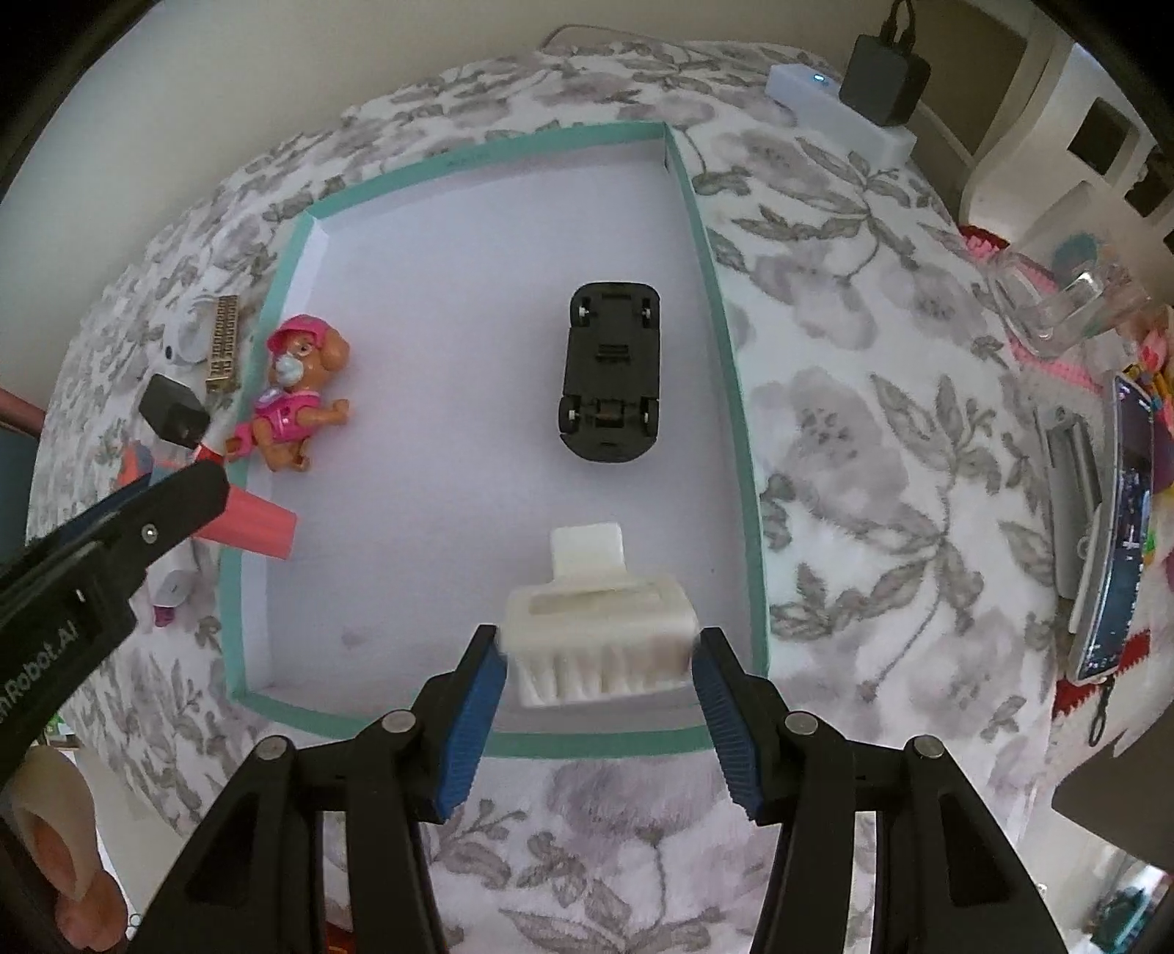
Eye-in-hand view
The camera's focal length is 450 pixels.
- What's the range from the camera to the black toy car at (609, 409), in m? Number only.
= 0.155
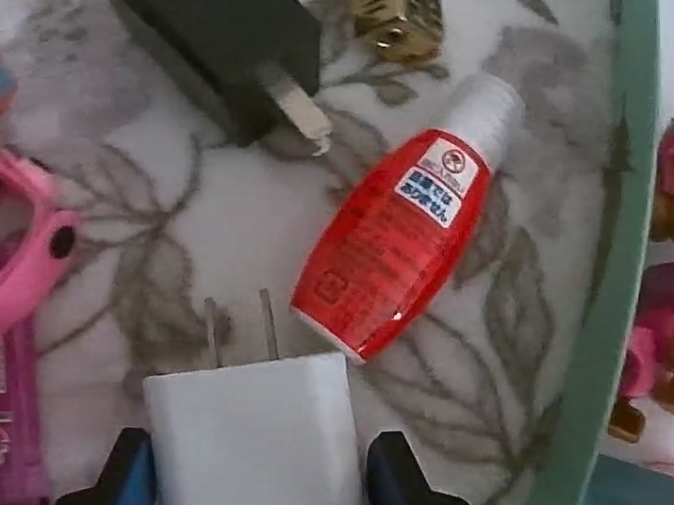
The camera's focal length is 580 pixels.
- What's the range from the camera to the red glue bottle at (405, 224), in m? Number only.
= 0.118
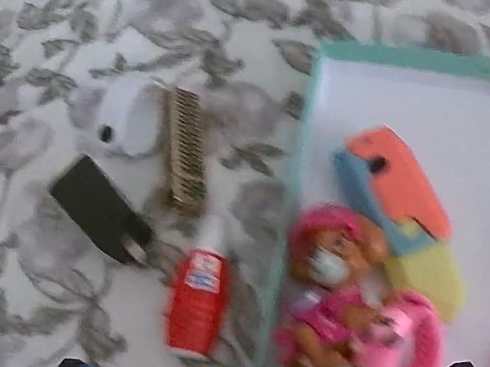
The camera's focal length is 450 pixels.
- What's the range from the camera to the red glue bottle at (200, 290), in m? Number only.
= 0.220
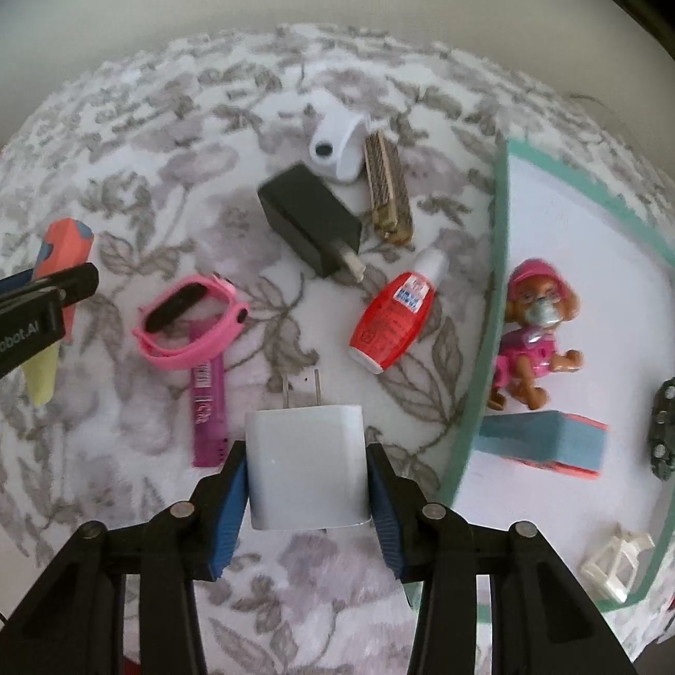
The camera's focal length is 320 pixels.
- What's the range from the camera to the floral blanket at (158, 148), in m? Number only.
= 0.212
